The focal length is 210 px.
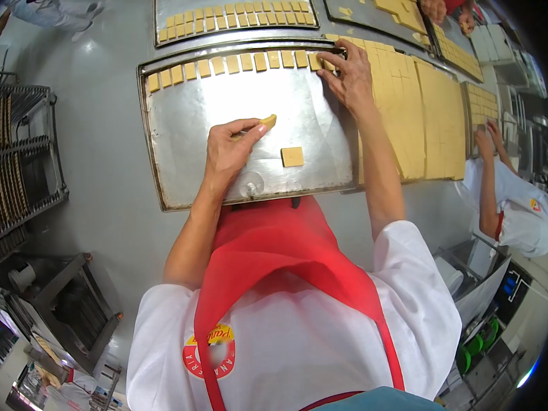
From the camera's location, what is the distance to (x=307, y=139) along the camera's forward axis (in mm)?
421

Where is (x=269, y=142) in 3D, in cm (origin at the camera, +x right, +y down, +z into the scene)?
(-0.6, -12.5, 40.9)

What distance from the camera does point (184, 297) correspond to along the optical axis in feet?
0.892

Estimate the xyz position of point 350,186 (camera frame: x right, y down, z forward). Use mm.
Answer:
(179, -45, 469)

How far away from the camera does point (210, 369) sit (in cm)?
15.4

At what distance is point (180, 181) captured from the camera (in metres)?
0.404

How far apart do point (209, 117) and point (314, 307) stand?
0.367 metres

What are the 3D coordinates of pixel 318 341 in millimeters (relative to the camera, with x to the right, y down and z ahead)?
(48, 131, 172)

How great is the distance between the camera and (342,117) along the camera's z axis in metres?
0.428

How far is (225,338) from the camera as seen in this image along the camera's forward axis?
0.185 meters

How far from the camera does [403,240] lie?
0.936 feet

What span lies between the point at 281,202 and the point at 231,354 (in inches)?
17.66

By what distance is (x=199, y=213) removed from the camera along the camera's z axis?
325 millimetres

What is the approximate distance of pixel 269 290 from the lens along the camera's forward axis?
0.806 ft

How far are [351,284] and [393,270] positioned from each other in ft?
0.288
